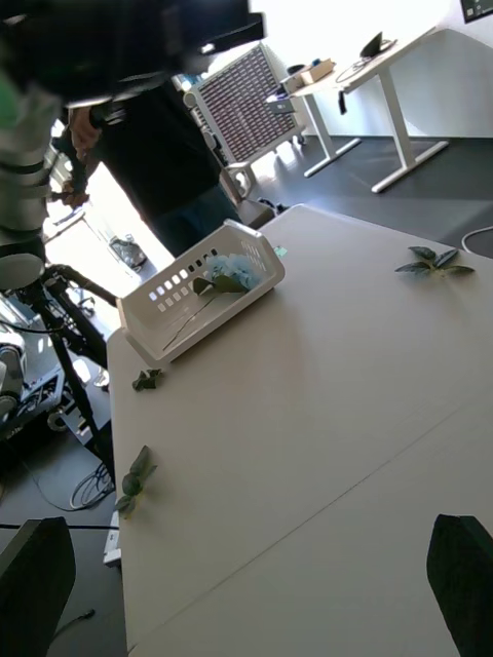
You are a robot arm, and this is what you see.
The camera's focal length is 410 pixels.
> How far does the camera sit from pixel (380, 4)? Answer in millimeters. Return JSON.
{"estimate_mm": 2519}
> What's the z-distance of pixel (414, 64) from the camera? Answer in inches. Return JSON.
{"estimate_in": 101.5}
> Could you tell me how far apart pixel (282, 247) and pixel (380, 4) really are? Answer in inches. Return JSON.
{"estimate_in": 97.3}
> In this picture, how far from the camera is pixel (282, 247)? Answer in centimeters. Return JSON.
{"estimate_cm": 105.7}
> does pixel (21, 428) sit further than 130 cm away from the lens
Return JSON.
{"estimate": true}
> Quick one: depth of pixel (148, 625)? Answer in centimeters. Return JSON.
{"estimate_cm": 47.8}
